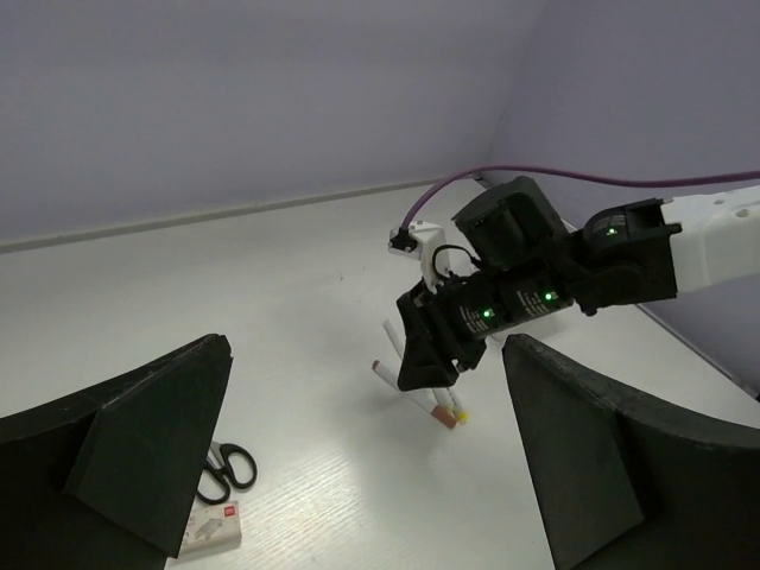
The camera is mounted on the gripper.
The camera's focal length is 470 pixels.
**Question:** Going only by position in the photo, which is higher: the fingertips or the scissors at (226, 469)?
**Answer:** the fingertips

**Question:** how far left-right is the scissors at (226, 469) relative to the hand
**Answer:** left: 14.2 centimeters

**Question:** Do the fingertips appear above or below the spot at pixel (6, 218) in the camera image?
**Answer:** below

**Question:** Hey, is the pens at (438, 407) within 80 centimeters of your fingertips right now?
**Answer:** yes

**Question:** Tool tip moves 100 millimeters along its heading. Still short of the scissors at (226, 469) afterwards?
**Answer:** no

